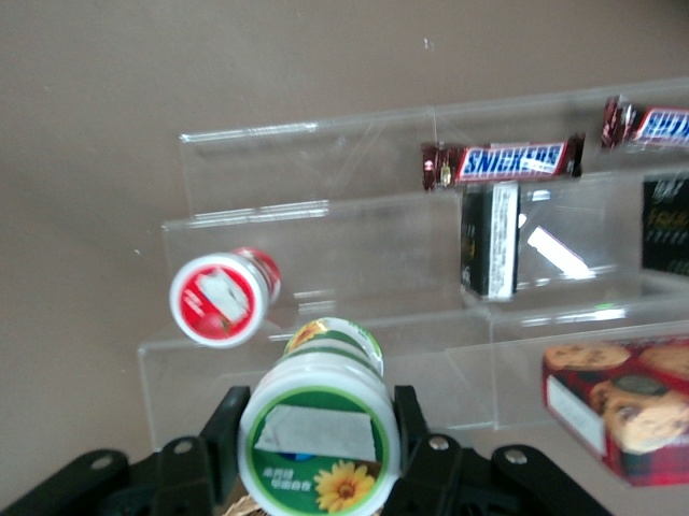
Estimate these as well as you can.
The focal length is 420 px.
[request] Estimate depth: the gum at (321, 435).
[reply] 5.0 inches
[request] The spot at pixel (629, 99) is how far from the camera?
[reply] 15.7 inches
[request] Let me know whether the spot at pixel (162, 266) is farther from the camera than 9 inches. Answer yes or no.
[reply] yes
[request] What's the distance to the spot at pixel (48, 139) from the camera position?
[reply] 15.7 inches
